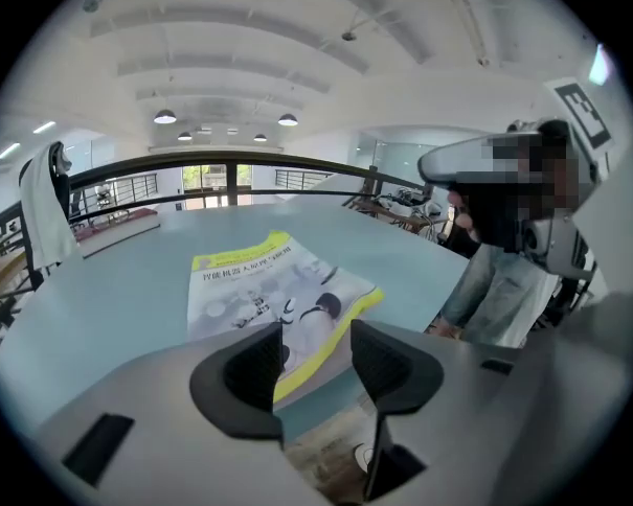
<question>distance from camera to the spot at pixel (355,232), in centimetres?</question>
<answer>53.2</answer>
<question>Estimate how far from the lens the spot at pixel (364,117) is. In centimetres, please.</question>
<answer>301.4</answer>
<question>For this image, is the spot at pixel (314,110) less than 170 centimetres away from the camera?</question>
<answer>No</answer>
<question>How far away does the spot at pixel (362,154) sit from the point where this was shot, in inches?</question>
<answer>180.7</answer>
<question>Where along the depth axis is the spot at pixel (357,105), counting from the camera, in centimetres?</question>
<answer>301.9</answer>
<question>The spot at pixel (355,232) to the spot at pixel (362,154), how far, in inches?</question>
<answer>211.3</answer>
